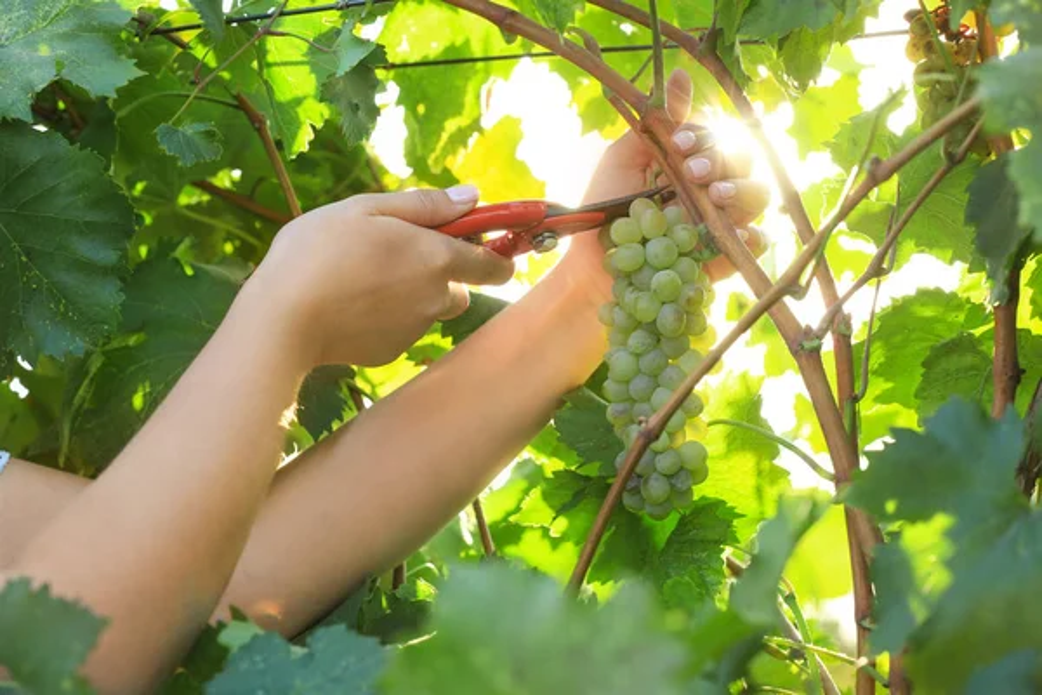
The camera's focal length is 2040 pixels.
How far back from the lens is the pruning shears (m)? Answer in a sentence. I'd say 1.22 metres.
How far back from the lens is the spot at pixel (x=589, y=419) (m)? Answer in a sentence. I'd say 1.28 metres.
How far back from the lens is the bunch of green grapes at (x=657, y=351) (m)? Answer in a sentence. I'd say 1.17 metres.
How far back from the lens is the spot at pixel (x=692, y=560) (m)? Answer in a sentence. I'd say 1.28 metres.
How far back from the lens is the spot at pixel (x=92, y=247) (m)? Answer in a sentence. I'd say 1.34 metres.
